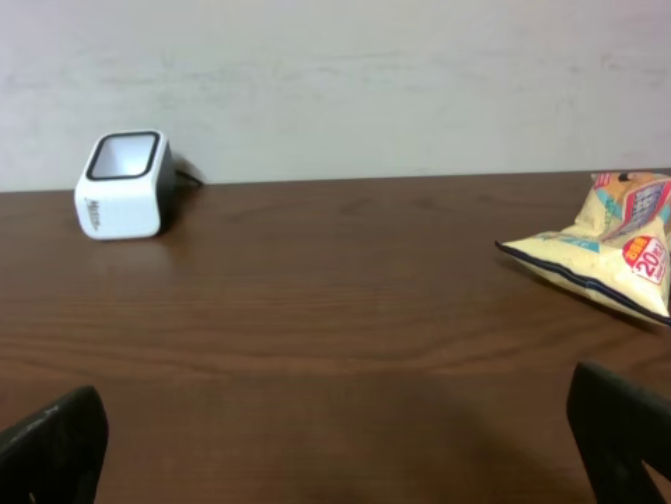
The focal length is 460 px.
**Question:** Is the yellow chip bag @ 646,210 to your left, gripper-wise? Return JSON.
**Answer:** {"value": false}

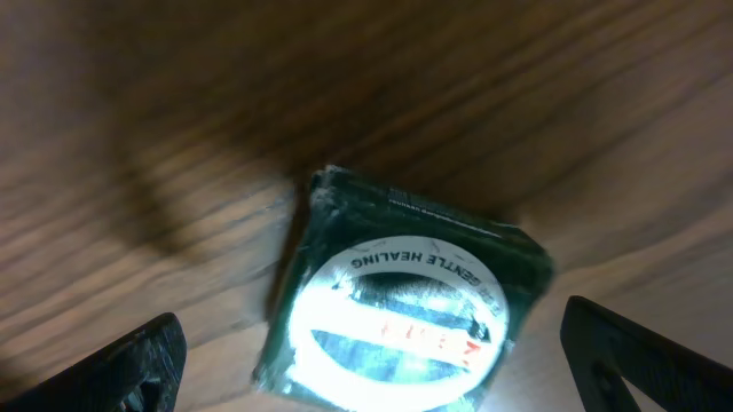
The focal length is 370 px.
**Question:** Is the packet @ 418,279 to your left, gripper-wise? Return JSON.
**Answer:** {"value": false}

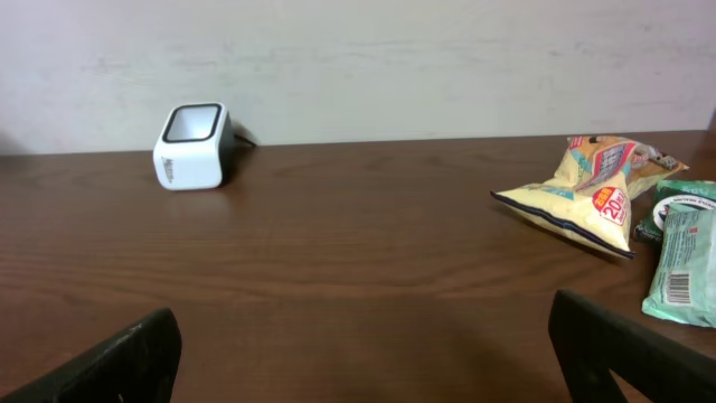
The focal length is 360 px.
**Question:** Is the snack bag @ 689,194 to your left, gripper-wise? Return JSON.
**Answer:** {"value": false}

